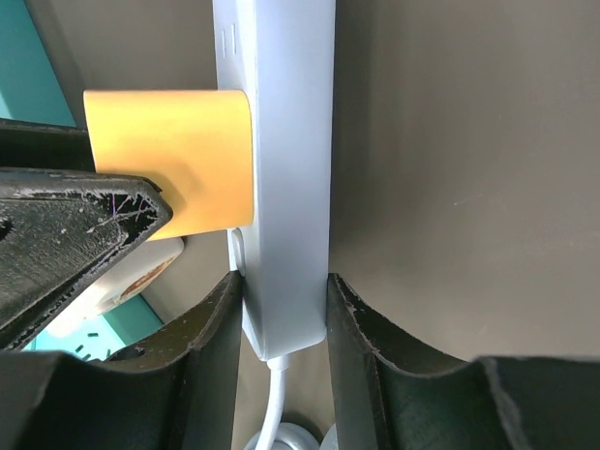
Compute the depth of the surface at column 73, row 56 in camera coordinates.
189 mm

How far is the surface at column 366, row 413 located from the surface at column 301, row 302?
63 mm

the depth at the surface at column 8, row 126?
110 mm

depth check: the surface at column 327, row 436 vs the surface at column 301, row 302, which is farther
the surface at column 327, row 436

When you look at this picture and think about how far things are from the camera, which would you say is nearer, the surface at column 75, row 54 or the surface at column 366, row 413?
the surface at column 366, row 413

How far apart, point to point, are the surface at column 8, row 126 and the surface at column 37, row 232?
44 mm

